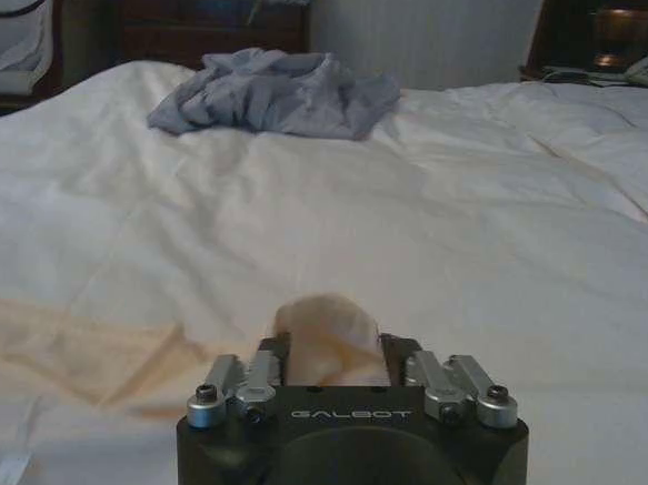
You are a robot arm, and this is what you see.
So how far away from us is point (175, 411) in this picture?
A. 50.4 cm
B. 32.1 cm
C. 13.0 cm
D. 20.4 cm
D
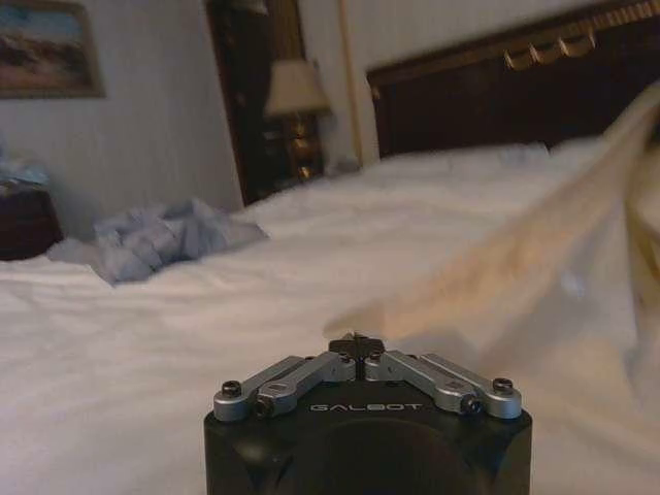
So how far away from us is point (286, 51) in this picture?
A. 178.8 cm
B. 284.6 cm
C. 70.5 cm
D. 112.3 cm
B
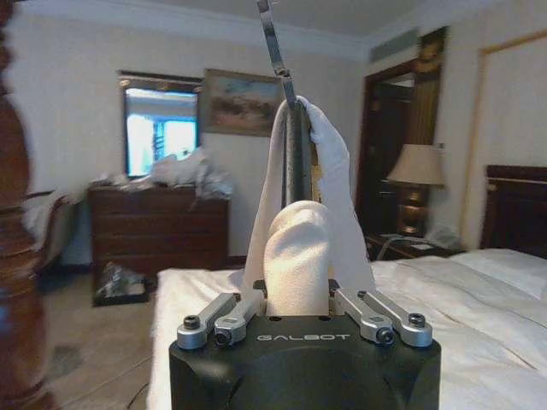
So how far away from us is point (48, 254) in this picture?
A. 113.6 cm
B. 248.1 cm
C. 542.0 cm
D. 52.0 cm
B
